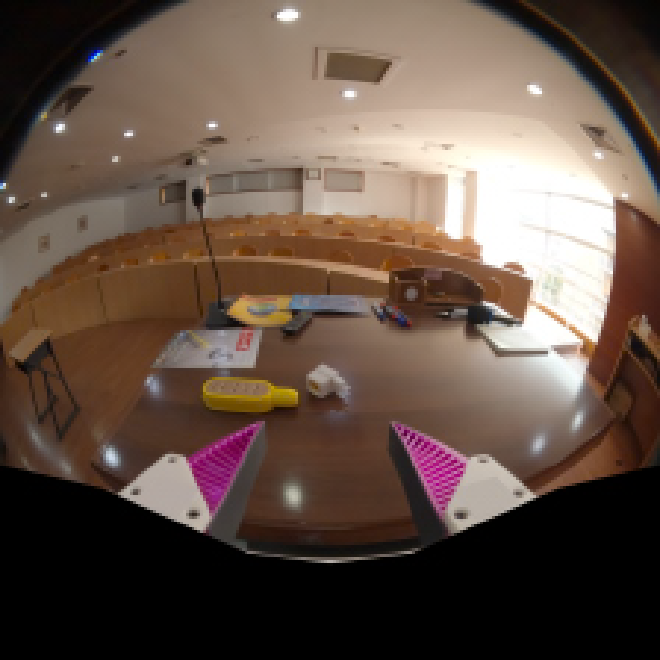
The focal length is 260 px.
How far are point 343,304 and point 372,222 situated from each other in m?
4.896

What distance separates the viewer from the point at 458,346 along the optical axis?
68.1 cm

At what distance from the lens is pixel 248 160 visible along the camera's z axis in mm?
4538

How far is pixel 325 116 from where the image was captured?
220.0 centimetres

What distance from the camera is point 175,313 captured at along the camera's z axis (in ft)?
9.522

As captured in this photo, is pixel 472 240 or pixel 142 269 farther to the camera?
pixel 472 240

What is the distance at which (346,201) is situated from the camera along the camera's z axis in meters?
6.683

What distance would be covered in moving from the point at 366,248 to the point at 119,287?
3.484m

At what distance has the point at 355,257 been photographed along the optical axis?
3297 mm

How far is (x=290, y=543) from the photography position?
235 mm

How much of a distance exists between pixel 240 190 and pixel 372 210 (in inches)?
152.75

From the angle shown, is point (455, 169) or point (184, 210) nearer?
point (455, 169)

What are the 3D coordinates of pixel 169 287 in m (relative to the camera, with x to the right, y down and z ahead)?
(-2.020, -0.524, 2.750)

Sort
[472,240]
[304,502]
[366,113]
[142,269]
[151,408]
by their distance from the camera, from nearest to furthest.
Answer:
[304,502]
[151,408]
[366,113]
[142,269]
[472,240]

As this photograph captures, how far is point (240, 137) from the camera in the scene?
107.87 inches

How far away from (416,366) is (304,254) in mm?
3265

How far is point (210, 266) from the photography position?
267.6 centimetres

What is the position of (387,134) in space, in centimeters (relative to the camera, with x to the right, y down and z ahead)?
(80.6, -275.8, 279.4)

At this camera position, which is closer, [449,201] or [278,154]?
[278,154]

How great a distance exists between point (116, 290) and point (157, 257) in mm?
1095

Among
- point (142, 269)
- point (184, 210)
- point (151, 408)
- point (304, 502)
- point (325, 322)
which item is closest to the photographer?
point (304, 502)

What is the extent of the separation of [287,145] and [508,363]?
463.9 cm

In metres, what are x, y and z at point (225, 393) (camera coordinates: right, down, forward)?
(-0.187, 0.114, 0.423)
